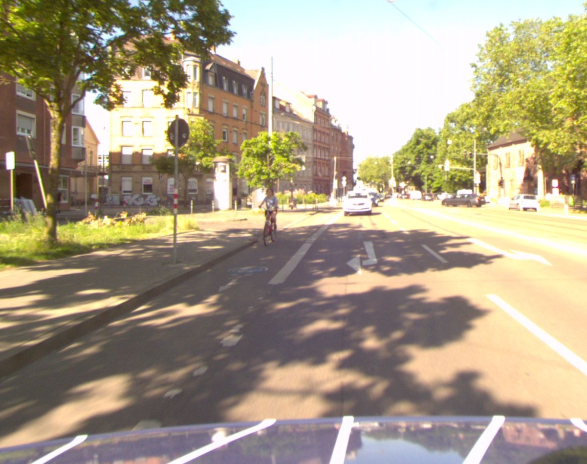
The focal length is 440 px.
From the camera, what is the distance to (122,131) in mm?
54948

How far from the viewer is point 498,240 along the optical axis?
12731 millimetres

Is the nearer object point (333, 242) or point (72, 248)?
point (72, 248)

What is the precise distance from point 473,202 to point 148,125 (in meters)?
38.6

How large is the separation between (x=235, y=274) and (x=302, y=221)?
1661 centimetres

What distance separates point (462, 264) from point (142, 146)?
51.8 m

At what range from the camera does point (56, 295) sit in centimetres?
733

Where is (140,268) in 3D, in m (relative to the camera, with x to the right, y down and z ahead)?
(-3.00, 0.69, 9.57)

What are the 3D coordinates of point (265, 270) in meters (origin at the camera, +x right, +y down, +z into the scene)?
(-0.52, 0.79, 9.84)

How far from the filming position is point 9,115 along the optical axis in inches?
1228

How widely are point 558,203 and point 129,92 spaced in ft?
161

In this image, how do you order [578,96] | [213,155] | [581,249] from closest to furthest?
[581,249] → [578,96] → [213,155]

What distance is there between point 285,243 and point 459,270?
273 inches

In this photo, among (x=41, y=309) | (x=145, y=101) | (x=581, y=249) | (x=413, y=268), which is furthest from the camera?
(x=145, y=101)

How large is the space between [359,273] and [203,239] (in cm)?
763

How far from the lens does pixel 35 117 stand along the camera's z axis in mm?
33908

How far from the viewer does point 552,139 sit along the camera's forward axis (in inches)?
1542

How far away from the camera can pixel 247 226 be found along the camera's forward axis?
2229 centimetres

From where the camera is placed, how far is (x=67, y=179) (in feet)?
127

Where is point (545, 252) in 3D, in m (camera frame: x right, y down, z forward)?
(6.22, 0.50, 10.28)

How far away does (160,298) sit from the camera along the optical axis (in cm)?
751

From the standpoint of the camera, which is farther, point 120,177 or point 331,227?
point 120,177

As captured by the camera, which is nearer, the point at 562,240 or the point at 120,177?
the point at 562,240
